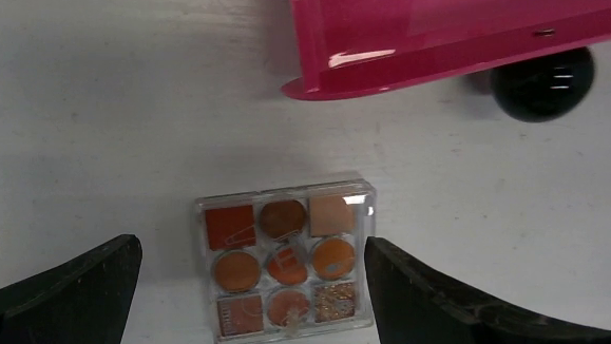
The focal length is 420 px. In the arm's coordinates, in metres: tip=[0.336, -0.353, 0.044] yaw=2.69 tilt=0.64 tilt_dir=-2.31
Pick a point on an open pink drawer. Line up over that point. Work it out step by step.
Open pink drawer: pixel (432, 5)
Going straight down, the gripper lands at: (243, 229)
Offset right in the picture ~ 0.069 m
Offset up in the picture ~ 0.083 m
Picture right, in the arm's axes = (cos(yaw), sin(yaw)) = (cos(2.69), sin(2.69)) = (-0.900, 0.436)
Picture up, in the arm's axes = (-sin(yaw), cos(yaw)) = (-0.436, -0.900)
Move = offset right * picture right + offset up * picture up = 0.069 * (-0.900, 0.436) + 0.083 * (-0.436, -0.900) = (-0.098, -0.045) m
Target = tip + move = (0.336, -0.353) + (-0.098, -0.045) = (0.238, -0.398) m
Length of the move = sqrt((-0.098)**2 + (-0.045)**2) = 0.108 m
Already lined up (within 0.02 m)? 0.108 >= 0.02, so no
